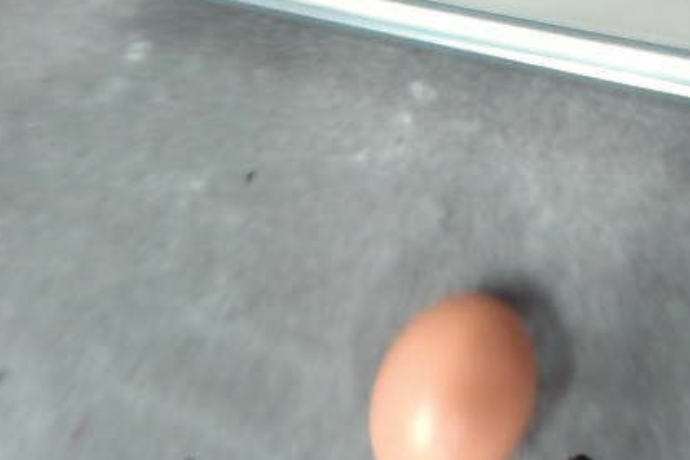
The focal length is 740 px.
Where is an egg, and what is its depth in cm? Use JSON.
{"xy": [454, 393], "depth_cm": 19.1}
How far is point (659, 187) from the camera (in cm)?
22.1
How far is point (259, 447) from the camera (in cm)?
24.5
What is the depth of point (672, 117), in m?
0.23
